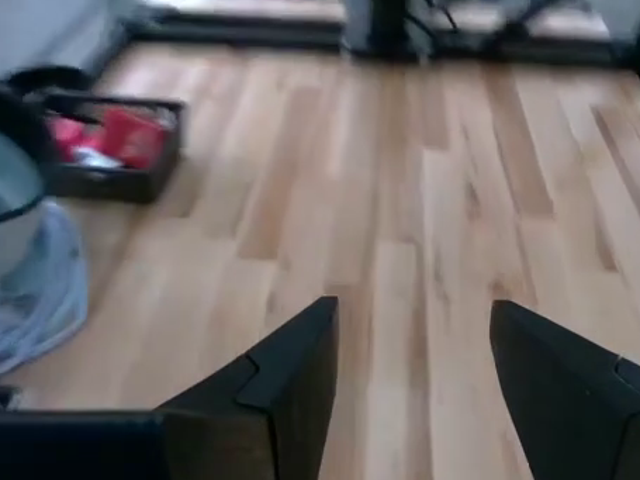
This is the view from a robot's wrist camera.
From the lens, the surface at (x=591, y=361) is about 2.7 inches away.
The distance from the camera to the surface at (x=338, y=82) is 23.7 inches.
The camera is separated from the surface at (x=523, y=223) by 16.8 inches.
The distance from the surface at (x=35, y=99) to the surface at (x=338, y=82) is 13.2 inches.
The camera's distance to the surface at (x=222, y=270) comes out to 16.0 inches.
